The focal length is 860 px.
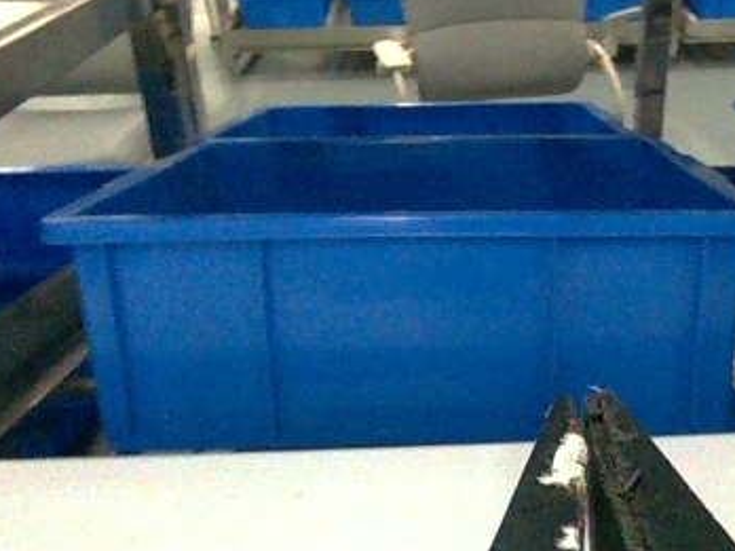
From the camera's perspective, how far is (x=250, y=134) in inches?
43.00

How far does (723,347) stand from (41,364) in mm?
584

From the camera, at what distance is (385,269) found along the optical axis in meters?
0.553

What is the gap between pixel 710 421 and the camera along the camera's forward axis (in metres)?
0.573

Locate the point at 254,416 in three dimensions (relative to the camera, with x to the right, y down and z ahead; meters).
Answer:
(-0.074, 0.095, 0.601)

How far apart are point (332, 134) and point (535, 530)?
1.140m

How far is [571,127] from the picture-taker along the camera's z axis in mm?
1089

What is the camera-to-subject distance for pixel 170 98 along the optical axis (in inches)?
46.60

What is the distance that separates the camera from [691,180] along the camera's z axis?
64.8 cm

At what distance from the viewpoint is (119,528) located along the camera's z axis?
496mm

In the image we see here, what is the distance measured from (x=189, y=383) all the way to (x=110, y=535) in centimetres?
12.6

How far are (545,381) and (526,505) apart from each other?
1.669 feet

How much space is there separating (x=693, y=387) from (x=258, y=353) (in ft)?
0.971

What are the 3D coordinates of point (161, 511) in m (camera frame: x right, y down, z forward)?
(-0.112, 0.131, 0.503)

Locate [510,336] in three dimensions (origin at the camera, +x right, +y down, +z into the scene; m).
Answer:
(0.096, 0.041, 0.563)

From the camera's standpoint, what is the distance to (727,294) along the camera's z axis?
0.541 metres

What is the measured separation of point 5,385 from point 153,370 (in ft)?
0.753

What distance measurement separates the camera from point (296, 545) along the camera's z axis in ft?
1.551
